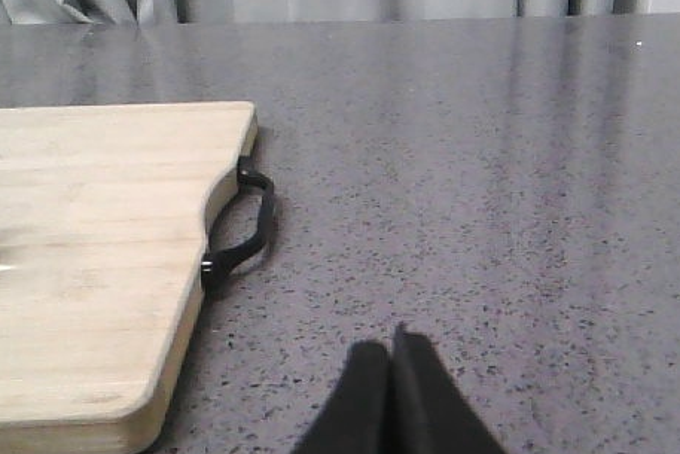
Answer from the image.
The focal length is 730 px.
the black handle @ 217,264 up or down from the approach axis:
Down.
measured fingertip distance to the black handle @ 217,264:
18.1 centimetres.
